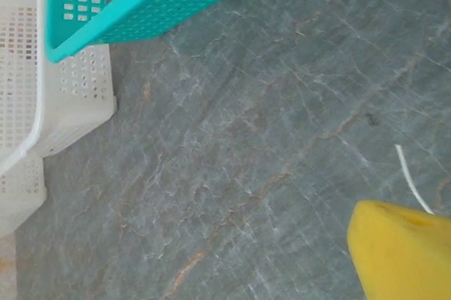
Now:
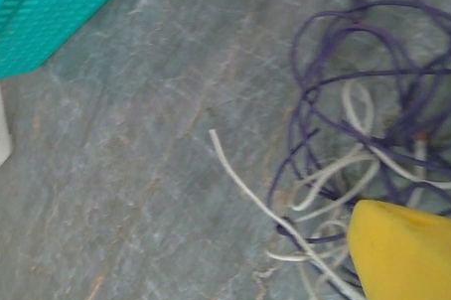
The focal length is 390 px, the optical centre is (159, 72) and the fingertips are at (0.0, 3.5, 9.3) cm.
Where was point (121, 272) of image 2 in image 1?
[226, 255]
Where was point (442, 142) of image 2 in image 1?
out of view
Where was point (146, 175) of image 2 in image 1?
[273, 167]
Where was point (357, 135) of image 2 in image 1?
out of view
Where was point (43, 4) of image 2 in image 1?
out of view
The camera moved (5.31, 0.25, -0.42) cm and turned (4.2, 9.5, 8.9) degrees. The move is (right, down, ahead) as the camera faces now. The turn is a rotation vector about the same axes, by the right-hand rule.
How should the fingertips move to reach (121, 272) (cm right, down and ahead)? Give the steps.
Same point in image 1: (226, 255)
Lens distortion: small
With the camera's turn undone = (226, 255) rotated by (-4.2, -9.5, -8.9) degrees = (192, 279)
Disparity in x = 192 − 121 = 71 px
Pixels from centre = 192 − 159 = 33 px
Depth = (focal length × move right − pixels from centre × move ahead) ÷ disparity = (390 × 5.31 − 33 × (-0.42)) ÷ 71 = (2070.9 − (-13.86)) ÷ 71 = 2084.76 ÷ 71 = 29.4 cm
Right of the camera ≈ -2.8 cm
Down from the camera ≈ 15.3 cm
Offset = (right, down, depth) − fingertips = (-2.8, 15.3, 29.4) − (0.0, 3.5, 9.3) = (-2.8, 11.8, 20.1) cm
Between the fingers? no
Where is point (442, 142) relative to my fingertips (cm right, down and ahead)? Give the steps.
Same point in image 1: out of view, so can't triangulate
Estimated depth ≈ 14.6 cm
Right of the camera ≈ 10.8 cm
Down from the camera ≈ 2.7 cm
Offset = (right, down, depth) − fingertips = (10.8, 2.7, 14.6) − (0.0, 3.5, 9.3) = (10.8, -0.8, 5.3) cm
Between the fingers? no
